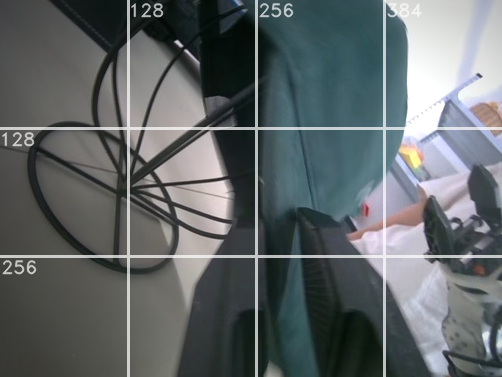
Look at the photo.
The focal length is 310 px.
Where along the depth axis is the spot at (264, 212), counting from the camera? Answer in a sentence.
The spot at (264, 212) appears at a camera distance of 93 millimeters.
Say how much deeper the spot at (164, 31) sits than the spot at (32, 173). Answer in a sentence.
The distance from the camera to the spot at (164, 31) minus the distance to the spot at (32, 173) comes out to 335 millimeters.
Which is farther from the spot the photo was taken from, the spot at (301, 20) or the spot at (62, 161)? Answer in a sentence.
Between the spot at (62, 161) and the spot at (301, 20), the one that lies farther from the camera is the spot at (62, 161).
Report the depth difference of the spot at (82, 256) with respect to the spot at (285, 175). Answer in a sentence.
The additional distance from the camera to the spot at (82, 256), beyond the spot at (285, 175), is 83 millimeters.
